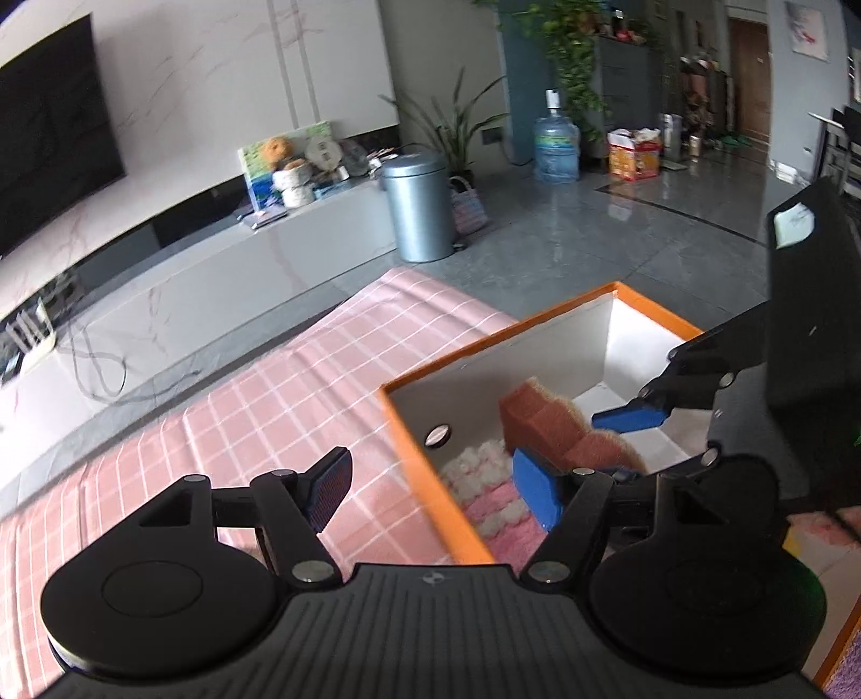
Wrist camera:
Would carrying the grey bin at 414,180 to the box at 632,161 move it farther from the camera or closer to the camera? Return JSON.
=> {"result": "farther"}
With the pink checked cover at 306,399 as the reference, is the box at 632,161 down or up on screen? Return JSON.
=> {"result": "up"}
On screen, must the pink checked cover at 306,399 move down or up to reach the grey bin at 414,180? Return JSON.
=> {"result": "up"}
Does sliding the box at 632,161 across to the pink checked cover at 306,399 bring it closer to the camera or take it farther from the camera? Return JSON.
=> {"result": "closer"}
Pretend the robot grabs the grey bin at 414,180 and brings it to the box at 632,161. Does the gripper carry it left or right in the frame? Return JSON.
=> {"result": "right"}
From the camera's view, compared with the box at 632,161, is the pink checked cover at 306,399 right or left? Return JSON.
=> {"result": "left"}
